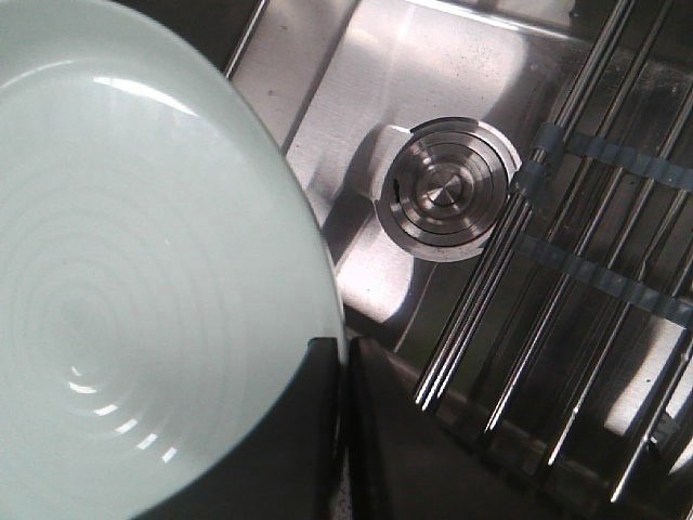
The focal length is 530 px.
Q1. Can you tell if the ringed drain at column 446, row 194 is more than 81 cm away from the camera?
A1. no

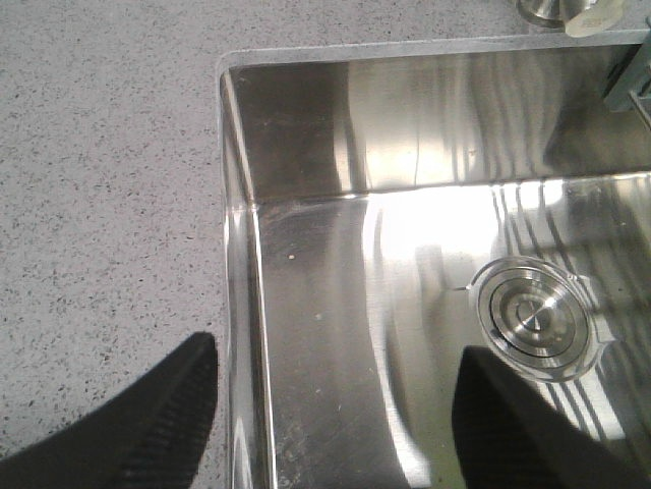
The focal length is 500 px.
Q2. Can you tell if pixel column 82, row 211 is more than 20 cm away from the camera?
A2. yes

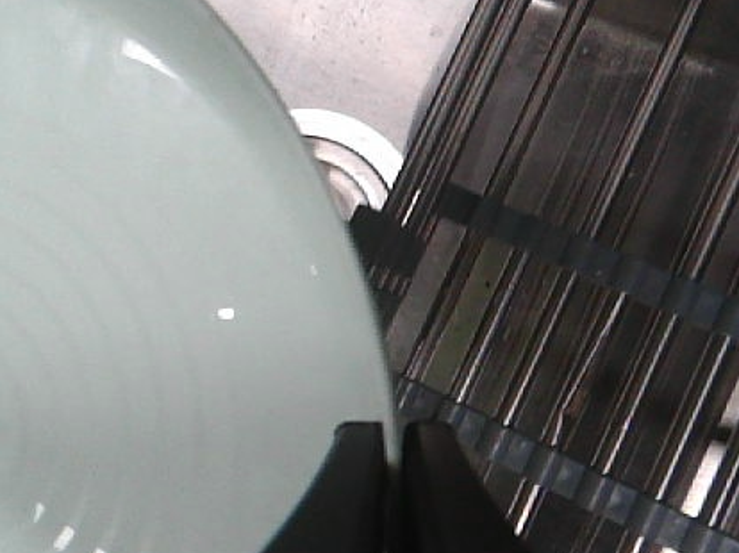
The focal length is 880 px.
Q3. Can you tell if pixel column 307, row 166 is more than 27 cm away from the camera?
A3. no

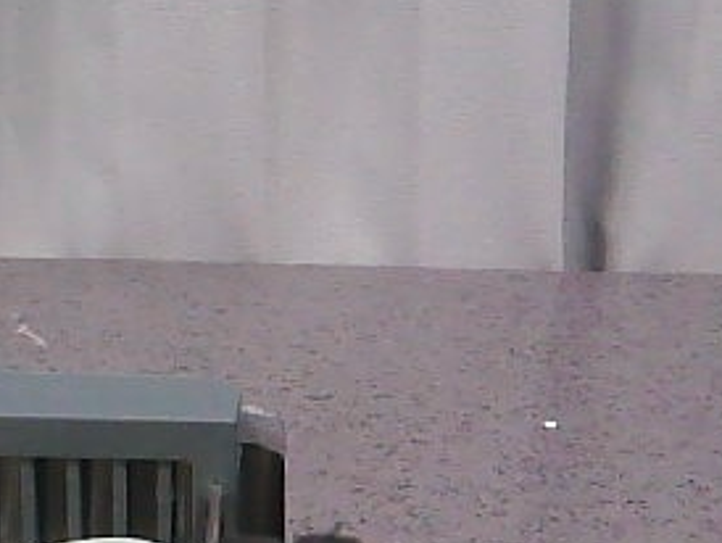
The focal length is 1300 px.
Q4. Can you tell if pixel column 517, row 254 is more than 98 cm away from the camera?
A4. no

